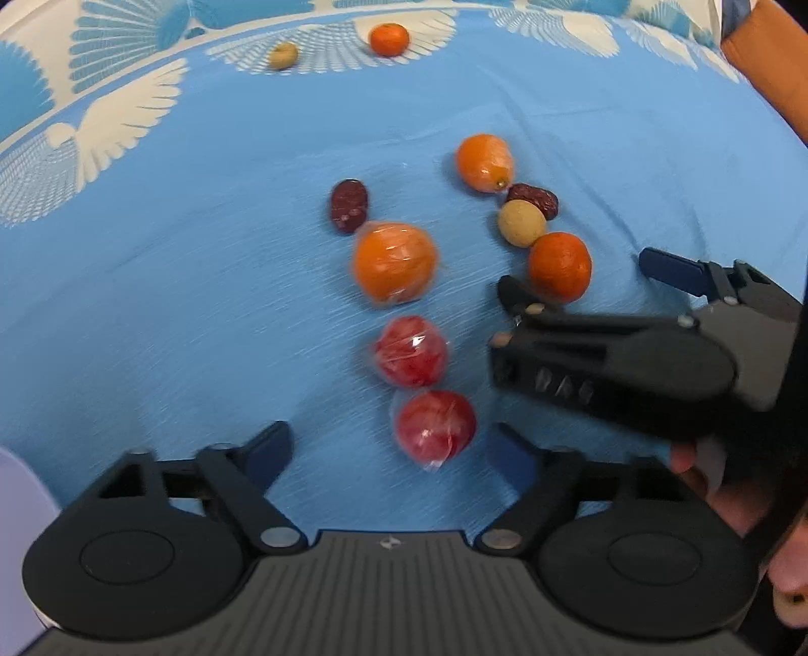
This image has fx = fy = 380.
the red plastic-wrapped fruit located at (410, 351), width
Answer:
about 3.0 centimeters
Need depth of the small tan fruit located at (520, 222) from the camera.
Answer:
about 18.1 centimeters
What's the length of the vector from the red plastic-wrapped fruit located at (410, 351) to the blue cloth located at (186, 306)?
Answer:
about 12.0 centimeters
